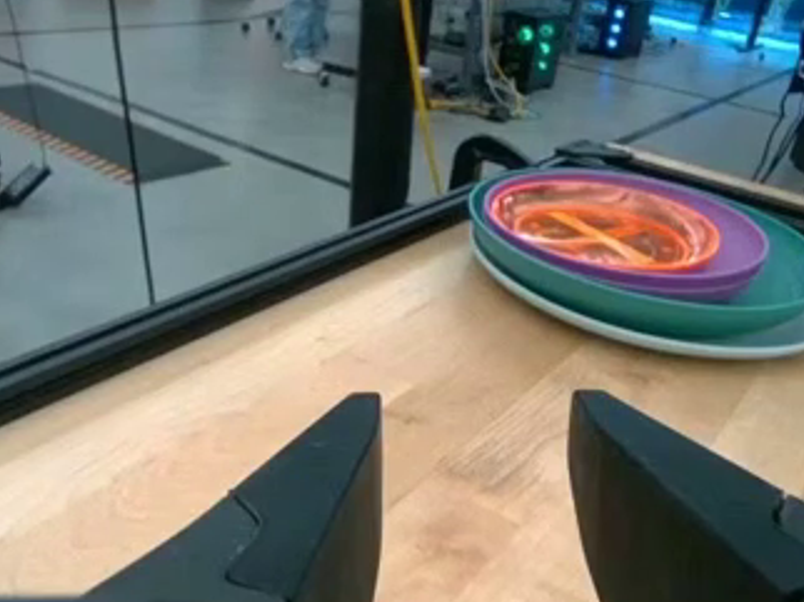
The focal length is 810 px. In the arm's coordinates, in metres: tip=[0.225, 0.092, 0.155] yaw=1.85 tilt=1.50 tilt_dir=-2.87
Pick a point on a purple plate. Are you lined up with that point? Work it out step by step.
Purple plate: at (707, 286)
Where the gripper would land, going straight down: below the picture
Gap right in the picture: about 0.194 m
Gap up in the picture: about 0.364 m
Picture right, in the arm's axes = (cos(yaw), sin(yaw)) = (cos(1.85), sin(1.85)) = (-0.276, 0.961)
Picture up, in the arm's axes = (-sin(yaw), cos(yaw)) = (-0.961, -0.276)
Move = gap right * picture right + gap up * picture up = 0.194 * (-0.276, 0.961) + 0.364 * (-0.961, -0.276) = (-0.403, 0.086) m
Target = tip + move = (0.225, 0.092) + (-0.403, 0.086) = (-0.178, 0.178) m
Length of the move = sqrt((-0.403)^2 + 0.086^2) = 0.412 m
Lined up (within 0.02 m)? 0.412 >= 0.02, so no
